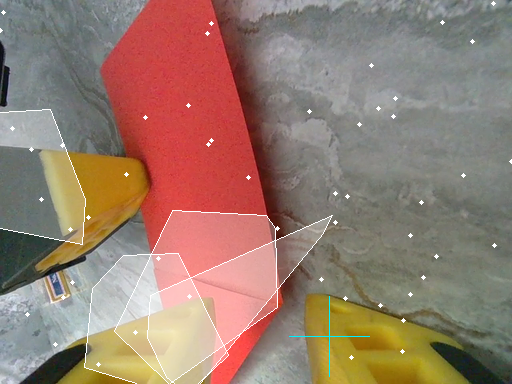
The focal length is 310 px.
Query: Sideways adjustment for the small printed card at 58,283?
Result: Left: 22.2 centimetres
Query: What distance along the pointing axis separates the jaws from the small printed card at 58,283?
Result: About 20.0 centimetres
